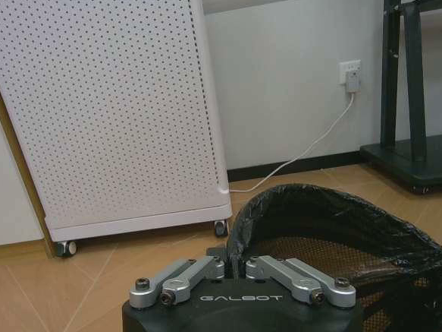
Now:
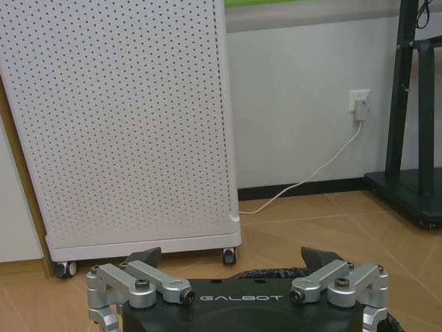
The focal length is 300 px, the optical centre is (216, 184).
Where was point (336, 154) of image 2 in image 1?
[330, 129]
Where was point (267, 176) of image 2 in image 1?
[262, 155]
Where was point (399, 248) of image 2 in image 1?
[390, 213]
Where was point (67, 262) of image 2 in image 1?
[67, 241]
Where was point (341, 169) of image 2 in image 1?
[336, 144]
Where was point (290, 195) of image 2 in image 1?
[285, 173]
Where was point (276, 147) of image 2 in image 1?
[269, 125]
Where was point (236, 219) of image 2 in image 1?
[225, 191]
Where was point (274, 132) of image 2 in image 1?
[265, 110]
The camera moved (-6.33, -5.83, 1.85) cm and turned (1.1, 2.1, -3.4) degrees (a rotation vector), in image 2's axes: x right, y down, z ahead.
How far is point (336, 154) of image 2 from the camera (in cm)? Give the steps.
In image 1: (330, 129)
Lens distortion: small
Without the rotation = (330, 129) rotated by (-1.1, -2.1, 3.4) degrees = (320, 142)
Shift in x = 320 - 336 = -16 px
Pixels from centre = 320 - 216 = 104 px
Depth = (focal length * move right - pixels from centre * move ahead) / shift = (300 * (-6.33) - 104 * 1.85) / (-16) = (-1899 - 192.4) / (-16) = -2091.4 / (-16) = 130.7 cm
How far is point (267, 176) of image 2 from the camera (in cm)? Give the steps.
In image 1: (262, 155)
Lens distortion: small
Without the rotation = (262, 155) rotated by (-1.1, -2.1, 3.4) degrees = (252, 163)
Shift in x = 252 - 267 = -15 px
Pixels from centre = 252 - 216 = 36 px
Depth = (focal length * move right - pixels from centre * move ahead) / shift = (300 * (-6.33) - 36 * 1.85) / (-15) = (-1899 - 66.6) / (-15) = -1965.6 / (-15) = 131.0 cm
